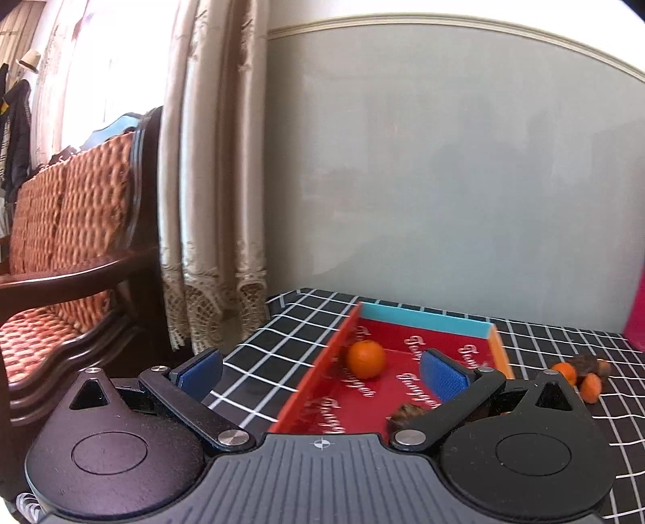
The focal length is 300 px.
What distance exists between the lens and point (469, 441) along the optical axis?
5.5 cm

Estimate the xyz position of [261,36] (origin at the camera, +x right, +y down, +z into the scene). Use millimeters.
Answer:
(-114, -448, 417)

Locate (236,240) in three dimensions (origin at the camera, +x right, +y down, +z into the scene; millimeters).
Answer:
(-162, -70, 544)

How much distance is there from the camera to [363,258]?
1.811 ft

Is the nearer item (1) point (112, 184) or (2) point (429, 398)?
(2) point (429, 398)

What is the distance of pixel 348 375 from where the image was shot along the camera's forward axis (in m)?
0.31

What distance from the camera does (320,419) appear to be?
9.60 inches

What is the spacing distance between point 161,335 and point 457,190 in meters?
0.66

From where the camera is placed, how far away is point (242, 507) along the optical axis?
0.04 metres

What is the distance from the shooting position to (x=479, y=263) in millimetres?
475

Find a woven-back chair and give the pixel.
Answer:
(72, 241)

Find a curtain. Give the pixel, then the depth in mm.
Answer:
[210,181], 474 mm

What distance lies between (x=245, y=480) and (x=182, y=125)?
0.54 m

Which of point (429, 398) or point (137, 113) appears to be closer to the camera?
point (429, 398)

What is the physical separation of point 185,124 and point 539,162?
0.60 meters

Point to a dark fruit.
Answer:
(407, 415)

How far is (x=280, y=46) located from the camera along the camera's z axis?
48.7cm

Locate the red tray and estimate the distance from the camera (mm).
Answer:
[318,375], 239 mm

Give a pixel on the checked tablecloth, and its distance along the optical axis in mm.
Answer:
[262, 346], 355 mm

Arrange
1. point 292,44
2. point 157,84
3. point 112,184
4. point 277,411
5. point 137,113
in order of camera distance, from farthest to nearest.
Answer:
point 157,84 → point 137,113 → point 112,184 → point 292,44 → point 277,411

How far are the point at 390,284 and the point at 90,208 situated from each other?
2.397 feet

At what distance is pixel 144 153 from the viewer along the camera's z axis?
0.52 meters
